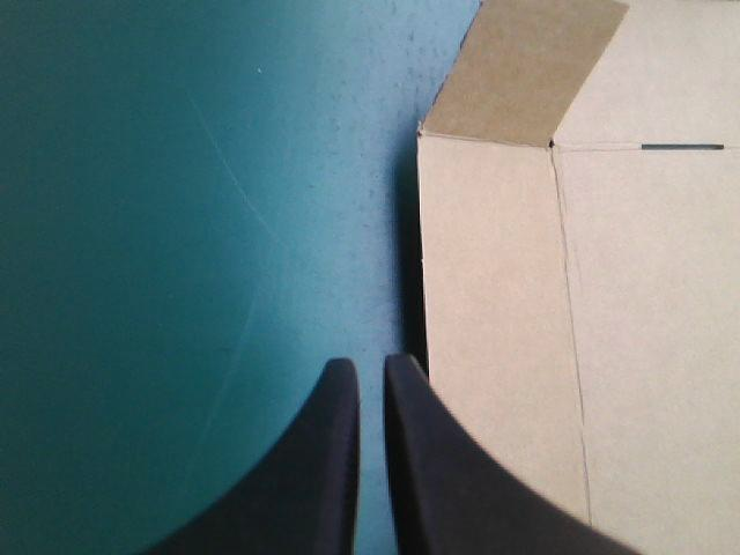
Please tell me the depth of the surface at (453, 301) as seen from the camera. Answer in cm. 32.4 cm.
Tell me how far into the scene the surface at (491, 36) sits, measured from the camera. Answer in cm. 27.4 cm.
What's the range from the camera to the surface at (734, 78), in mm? 388 mm.
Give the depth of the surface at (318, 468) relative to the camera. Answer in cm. 7.7 cm.
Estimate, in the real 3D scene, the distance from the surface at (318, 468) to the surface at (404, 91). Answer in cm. 29.4 cm.
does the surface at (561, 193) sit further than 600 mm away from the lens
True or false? False.
